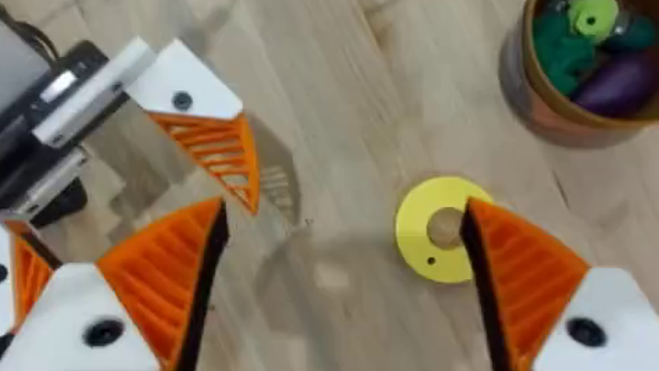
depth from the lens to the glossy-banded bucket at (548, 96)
35.5 cm
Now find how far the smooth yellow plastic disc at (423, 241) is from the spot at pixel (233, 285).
16.8 cm
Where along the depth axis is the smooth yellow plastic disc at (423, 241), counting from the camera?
42.2 cm
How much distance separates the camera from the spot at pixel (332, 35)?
45.6 cm
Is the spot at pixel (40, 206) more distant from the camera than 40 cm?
no
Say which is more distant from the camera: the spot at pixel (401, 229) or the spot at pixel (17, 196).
the spot at pixel (401, 229)
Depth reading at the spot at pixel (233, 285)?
43.9 cm
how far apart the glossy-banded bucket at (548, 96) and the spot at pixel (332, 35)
19.5 cm
